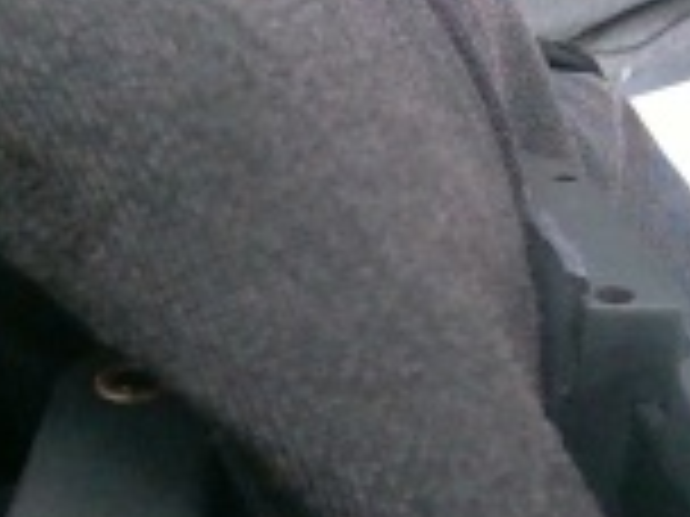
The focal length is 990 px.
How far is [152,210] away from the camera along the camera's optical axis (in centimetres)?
6.6

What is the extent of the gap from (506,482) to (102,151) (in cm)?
3.5

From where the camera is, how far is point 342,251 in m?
0.07

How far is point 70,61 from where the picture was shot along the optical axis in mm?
66

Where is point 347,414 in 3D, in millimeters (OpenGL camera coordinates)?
(0, -10, -66)

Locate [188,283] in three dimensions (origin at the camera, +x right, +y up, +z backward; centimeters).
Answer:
(-1.1, -0.2, -6.6)

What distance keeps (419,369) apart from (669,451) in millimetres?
21

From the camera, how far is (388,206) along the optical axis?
0.07 m

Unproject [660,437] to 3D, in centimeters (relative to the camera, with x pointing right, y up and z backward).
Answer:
(2.4, -1.4, -7.6)

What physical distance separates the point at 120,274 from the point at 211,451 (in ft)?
0.04

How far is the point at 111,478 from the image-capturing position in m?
0.07

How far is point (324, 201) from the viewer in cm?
6.9

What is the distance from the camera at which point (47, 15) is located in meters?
0.07

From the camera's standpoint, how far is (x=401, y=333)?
0.225 ft

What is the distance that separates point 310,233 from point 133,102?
1.5 centimetres

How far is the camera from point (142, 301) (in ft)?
0.22
